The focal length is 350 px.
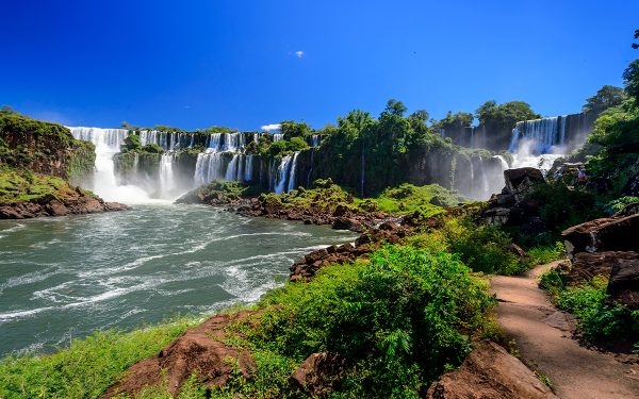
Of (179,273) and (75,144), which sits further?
(75,144)

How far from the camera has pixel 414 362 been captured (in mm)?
4836

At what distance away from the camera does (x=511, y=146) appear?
56.2 m

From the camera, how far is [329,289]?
6906 millimetres

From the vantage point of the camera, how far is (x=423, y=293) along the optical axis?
5305 millimetres

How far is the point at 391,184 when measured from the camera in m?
56.9

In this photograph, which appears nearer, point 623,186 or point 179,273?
point 623,186

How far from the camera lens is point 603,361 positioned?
4676 mm

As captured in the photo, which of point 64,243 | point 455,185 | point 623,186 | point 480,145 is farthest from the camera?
point 480,145

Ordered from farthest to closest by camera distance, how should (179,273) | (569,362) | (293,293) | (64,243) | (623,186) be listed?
1. (64,243)
2. (179,273)
3. (623,186)
4. (293,293)
5. (569,362)

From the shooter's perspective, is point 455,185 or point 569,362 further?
point 455,185

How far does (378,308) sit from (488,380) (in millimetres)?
1654

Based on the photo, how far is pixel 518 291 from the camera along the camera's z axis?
310 inches

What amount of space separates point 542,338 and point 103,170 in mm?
72870

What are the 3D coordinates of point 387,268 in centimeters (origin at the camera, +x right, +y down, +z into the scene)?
(109, 112, 569)

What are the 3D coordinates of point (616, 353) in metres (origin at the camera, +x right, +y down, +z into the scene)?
(4.02, 2.10, 4.78)

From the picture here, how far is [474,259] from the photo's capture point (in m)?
9.80

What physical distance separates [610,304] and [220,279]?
44.9 ft

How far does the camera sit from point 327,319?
603 centimetres

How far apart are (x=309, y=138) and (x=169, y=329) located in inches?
2799

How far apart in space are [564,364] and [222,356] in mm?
4956

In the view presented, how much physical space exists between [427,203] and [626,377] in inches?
1733

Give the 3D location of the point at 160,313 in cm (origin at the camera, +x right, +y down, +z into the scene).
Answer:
(-529, 378, 1169)
